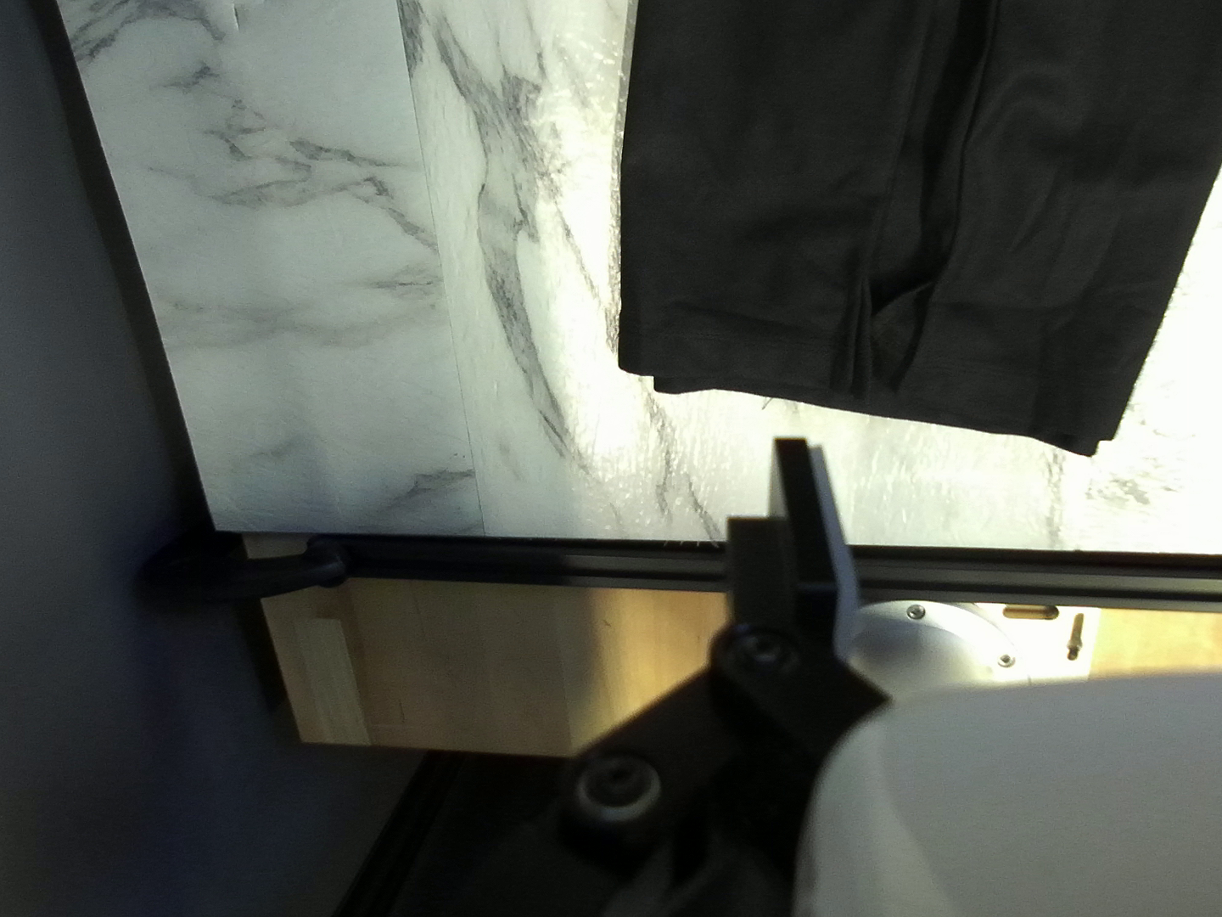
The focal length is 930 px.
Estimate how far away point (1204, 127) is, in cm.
36.1
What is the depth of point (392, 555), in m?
0.506
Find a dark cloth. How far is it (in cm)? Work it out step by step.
Position in the image: (919, 166)
Endpoints: (621, 223), (1195, 227)
Size in pixels = √((1195 − 621)² + (227 − 223)²) = 574 px
Real size ≈ 23.7 cm
Depth = focal length × real size ÷ size in pixels = 930 × 23.7 ÷ 574 = 38.4 cm
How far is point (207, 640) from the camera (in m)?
0.565
